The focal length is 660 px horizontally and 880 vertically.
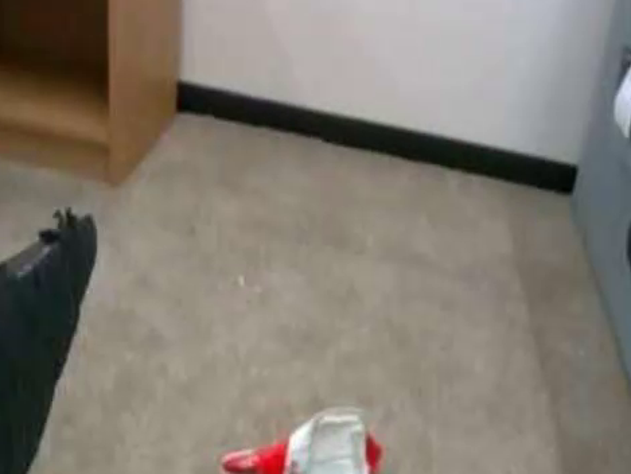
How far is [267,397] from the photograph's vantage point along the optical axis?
76.8 cm

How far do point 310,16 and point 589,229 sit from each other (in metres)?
0.60

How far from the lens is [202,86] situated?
1.36m

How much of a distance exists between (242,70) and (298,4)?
0.15 m

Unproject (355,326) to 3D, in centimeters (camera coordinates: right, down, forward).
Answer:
(5.5, 9.1, 89.4)

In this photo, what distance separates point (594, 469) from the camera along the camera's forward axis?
748 millimetres

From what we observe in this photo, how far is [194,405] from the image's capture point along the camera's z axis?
0.74 meters

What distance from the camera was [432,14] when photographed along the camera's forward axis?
125.4cm

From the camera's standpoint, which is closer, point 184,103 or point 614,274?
point 614,274

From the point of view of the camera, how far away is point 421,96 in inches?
51.27

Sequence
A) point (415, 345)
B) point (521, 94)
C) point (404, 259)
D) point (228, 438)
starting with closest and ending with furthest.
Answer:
point (228, 438) → point (415, 345) → point (404, 259) → point (521, 94)

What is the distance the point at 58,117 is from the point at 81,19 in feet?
0.92

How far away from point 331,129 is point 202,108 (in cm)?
27.1

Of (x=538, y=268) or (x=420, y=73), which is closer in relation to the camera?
(x=538, y=268)

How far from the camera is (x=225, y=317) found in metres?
0.87

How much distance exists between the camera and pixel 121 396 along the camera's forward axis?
73.7 cm

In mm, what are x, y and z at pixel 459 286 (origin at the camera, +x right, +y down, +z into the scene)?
(219, 56, 1004)

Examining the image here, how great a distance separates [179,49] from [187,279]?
52.4 centimetres

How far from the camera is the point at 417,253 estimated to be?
1.06 m

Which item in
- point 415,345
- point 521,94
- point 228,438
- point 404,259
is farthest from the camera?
point 521,94

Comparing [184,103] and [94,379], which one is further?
[184,103]

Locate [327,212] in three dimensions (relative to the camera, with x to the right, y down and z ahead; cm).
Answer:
(2.0, -3.2, 112.6)

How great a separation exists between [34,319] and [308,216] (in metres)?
1.01
